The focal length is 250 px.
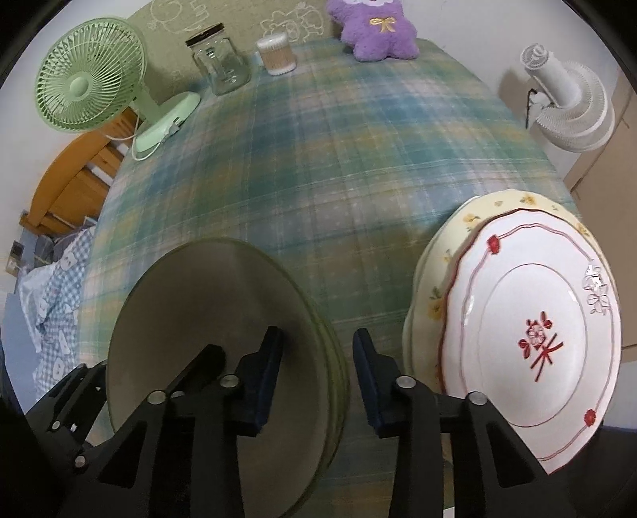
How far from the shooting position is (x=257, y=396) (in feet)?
0.232

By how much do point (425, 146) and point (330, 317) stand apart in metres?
0.192

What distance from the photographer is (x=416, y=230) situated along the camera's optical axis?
0.182 metres

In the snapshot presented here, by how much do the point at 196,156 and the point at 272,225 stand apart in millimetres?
186

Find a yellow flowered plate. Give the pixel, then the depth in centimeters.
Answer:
[445,247], 13.1 centimeters

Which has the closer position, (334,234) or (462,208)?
(462,208)

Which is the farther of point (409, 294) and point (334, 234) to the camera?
point (334, 234)

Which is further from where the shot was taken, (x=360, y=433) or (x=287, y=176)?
(x=287, y=176)

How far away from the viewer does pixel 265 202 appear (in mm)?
222

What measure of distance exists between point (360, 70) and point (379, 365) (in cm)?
40.3

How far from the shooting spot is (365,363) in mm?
89

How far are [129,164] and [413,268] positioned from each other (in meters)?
0.517

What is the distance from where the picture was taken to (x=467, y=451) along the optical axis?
0.154ft

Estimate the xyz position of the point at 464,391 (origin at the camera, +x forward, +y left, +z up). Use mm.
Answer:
(96, -74, -59)

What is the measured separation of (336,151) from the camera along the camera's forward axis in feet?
0.743

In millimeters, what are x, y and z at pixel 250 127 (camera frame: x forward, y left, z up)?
(274, 88, 192)

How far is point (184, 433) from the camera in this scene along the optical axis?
0.201ft

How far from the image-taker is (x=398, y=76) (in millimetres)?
261
